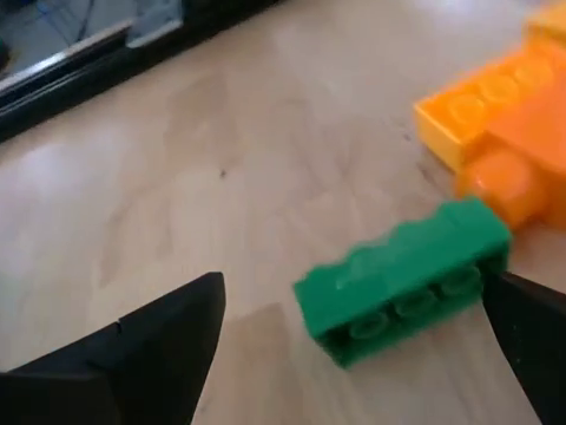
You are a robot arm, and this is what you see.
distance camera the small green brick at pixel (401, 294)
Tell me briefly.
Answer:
It's roughly 10.6 cm from the lens.
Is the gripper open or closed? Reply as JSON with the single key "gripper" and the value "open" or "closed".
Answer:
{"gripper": "open"}
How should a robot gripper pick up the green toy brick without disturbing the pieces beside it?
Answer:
Grip it gently by opposite sides and lift it straight up, keeping clear of the orange pieces.
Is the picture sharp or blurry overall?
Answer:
Somewhat blurry
